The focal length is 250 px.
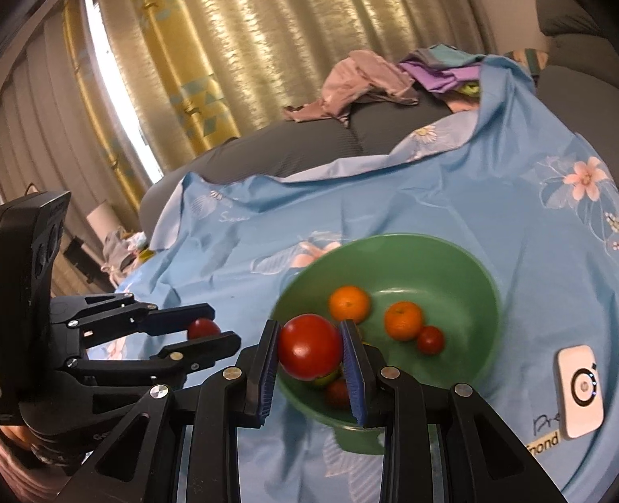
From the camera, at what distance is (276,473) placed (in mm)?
147

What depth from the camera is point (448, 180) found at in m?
0.43

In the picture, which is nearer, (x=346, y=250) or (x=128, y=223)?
(x=346, y=250)

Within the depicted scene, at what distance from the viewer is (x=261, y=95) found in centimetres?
89.4

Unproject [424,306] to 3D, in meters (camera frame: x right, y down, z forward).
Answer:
(0.128, 0.059, 0.248)

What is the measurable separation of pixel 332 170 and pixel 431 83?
34.9 centimetres

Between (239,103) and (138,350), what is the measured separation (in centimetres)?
100.1

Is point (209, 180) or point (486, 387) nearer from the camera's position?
point (486, 387)

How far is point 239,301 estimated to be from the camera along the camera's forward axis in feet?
1.26

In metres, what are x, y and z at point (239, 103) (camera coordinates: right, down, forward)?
(-0.306, -0.650, 0.914)

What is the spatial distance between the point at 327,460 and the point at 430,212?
0.40m

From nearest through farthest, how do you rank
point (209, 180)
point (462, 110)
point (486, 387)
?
point (486, 387) → point (462, 110) → point (209, 180)

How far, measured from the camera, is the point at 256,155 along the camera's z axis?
0.62 meters

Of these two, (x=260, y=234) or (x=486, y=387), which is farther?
(x=260, y=234)

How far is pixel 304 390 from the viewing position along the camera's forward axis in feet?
0.65

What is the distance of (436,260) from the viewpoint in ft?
0.77

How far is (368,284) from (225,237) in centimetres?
38.0

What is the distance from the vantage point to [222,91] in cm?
89.9

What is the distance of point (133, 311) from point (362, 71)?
0.68 meters

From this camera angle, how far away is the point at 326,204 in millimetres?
539

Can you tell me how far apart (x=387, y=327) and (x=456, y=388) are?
17.6cm

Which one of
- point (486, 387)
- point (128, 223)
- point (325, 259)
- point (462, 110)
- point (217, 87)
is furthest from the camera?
point (128, 223)

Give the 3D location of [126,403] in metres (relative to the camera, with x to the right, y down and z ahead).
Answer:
(-0.077, 0.062, 0.067)
